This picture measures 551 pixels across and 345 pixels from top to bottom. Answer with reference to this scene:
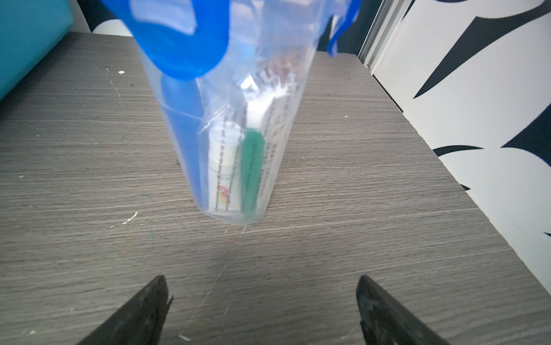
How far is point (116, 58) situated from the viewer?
0.923ft

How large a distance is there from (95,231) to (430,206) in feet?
0.979

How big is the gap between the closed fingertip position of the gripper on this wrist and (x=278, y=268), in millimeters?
51

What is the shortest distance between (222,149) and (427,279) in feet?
0.598

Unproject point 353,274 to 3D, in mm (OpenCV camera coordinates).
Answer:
(67, 72, 145)

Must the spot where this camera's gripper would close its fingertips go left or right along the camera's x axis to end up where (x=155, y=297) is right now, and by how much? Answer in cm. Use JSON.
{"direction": "left", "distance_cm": 4.5}

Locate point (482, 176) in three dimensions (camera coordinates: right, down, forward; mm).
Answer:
(295, 4, 261)

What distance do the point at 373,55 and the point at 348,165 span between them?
0.317 meters

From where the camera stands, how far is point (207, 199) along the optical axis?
130mm

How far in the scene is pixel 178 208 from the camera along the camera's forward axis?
0.160 meters

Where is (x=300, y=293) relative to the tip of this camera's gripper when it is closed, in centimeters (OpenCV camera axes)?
(2.5, 2.7, 4.0)

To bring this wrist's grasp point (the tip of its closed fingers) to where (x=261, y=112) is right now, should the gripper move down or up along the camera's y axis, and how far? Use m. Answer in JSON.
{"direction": "up", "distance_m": 0.073}

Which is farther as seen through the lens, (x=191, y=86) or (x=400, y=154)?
(x=400, y=154)

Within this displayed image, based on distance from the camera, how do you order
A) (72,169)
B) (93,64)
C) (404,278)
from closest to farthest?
(404,278) → (72,169) → (93,64)

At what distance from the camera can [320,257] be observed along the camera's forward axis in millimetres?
150

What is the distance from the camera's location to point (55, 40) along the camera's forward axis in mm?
257

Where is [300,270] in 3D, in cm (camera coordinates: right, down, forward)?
(2.6, 6.7, 14.3)

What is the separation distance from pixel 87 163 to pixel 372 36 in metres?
0.503

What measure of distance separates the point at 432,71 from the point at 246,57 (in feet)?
1.298

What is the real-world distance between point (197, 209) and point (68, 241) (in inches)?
3.48

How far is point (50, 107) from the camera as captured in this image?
0.210m

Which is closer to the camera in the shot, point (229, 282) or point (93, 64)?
point (229, 282)

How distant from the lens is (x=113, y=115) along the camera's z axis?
21.2cm

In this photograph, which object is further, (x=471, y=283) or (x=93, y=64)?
(x=93, y=64)

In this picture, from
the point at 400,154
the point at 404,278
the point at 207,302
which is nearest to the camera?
the point at 207,302

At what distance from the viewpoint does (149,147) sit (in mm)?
192

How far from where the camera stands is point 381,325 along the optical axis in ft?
0.251
